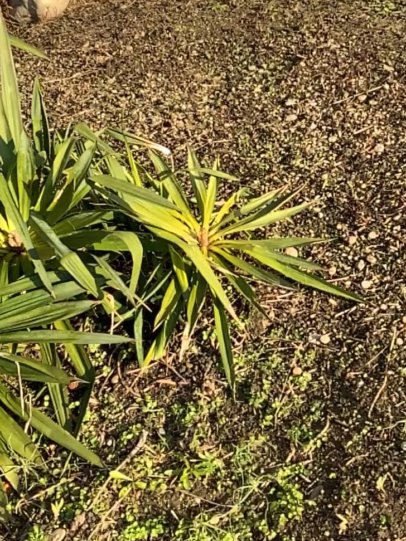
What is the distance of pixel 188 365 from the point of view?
2114mm

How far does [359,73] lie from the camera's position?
3.47 meters

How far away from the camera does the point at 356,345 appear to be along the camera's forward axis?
206cm

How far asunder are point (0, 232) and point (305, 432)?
89cm

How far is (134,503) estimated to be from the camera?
1.81 metres

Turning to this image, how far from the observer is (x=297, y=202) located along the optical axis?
2683 mm

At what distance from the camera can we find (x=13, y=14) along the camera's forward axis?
4.73 m

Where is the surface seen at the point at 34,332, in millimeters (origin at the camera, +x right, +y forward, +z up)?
(-399, 2133, -146)

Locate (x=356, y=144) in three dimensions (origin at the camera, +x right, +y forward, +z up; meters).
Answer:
(0.51, 2.94, 0.43)

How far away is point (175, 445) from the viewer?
1.94 meters

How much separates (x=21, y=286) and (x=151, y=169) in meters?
0.65

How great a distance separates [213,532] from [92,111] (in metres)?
2.18

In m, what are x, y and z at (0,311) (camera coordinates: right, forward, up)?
(-0.47, 2.09, -0.09)

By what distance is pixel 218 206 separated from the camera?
7.76 ft

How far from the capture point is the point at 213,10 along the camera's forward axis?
4.42 metres
